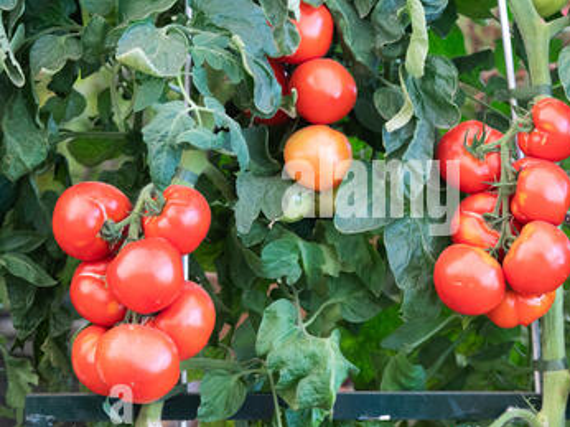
Query: Okay, and how long is the cluster of red tomatoes at pixel (524, 220)?
Result: ~19 cm
Query: Grasp planning: width of the ripe red tomato at pixel (139, 361)?
Result: ~7 cm
Query: how far away is the ripe red tomato at pixel (139, 361) from the camera in this shot
Result: ~97 cm
